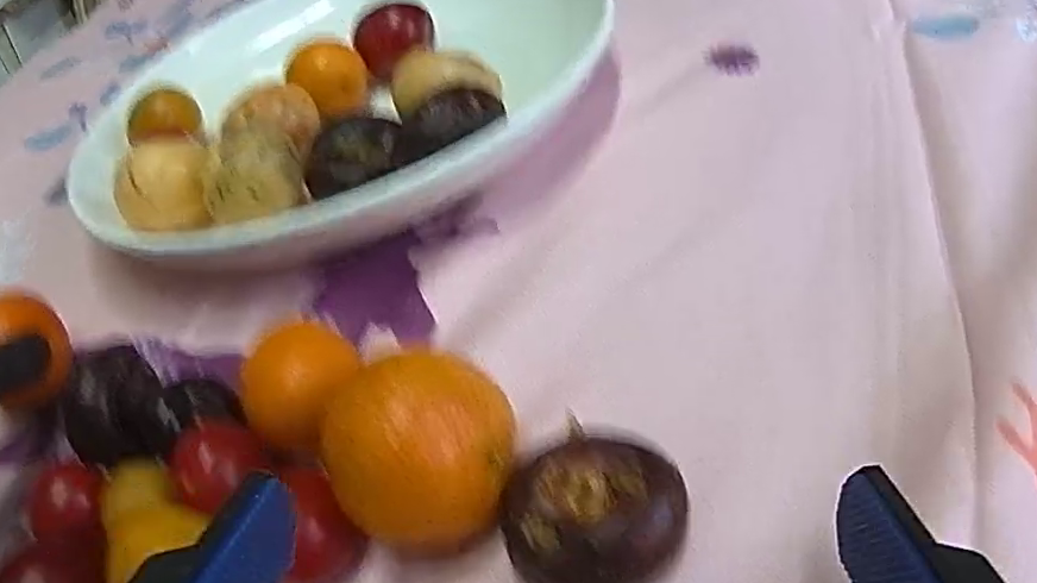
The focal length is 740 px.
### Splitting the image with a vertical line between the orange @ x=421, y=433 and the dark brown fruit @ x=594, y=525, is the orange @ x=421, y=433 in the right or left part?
left

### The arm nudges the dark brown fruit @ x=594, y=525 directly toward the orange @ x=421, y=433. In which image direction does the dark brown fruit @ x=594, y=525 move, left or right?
left

